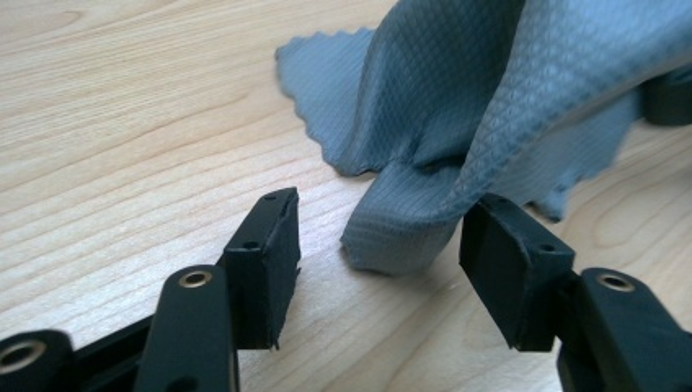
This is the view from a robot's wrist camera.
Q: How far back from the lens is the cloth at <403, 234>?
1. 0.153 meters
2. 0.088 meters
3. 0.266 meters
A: 2
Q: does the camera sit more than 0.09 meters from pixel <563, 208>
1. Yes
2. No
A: 1
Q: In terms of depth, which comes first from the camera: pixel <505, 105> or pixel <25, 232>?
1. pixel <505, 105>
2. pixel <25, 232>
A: 1
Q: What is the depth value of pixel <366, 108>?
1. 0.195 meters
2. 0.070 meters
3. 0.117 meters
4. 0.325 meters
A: 3
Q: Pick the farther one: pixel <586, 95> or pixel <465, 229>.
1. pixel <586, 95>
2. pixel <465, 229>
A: 2
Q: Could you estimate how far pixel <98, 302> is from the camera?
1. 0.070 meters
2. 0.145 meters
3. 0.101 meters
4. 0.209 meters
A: 3
